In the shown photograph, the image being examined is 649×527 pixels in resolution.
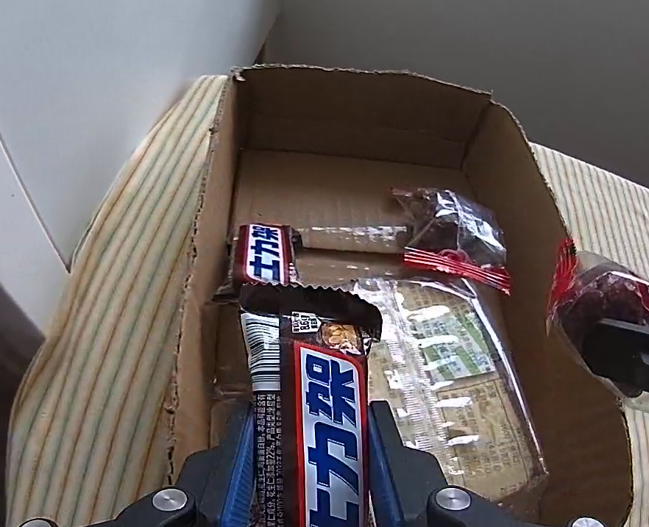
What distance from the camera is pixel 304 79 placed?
9.58 inches

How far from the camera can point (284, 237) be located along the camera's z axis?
8.29 inches

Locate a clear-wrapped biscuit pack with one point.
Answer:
[466,374]

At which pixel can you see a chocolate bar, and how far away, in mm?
[261,253], 191 mm

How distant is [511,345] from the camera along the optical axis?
0.224 meters

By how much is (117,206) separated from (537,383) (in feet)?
0.798

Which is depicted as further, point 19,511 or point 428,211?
point 428,211

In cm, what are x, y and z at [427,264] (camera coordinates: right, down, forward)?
(4.6, 0.0, 20.1)

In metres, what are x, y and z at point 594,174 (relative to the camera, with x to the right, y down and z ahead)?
(0.231, -0.080, 0.333)

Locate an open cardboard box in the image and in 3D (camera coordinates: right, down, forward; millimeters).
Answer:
[511,154], at (108, -65, 243)

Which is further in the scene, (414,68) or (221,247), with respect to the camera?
(414,68)

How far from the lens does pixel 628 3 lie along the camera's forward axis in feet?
1.692

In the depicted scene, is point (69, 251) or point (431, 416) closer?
point (431, 416)

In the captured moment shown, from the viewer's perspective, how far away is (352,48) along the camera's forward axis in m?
0.697

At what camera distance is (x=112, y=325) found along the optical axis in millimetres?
198

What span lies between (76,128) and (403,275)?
0.549 feet

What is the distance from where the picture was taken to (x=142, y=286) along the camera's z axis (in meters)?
0.212

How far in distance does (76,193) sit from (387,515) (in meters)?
0.201

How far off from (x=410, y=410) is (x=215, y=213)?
11.9cm

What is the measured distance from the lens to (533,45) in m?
0.630
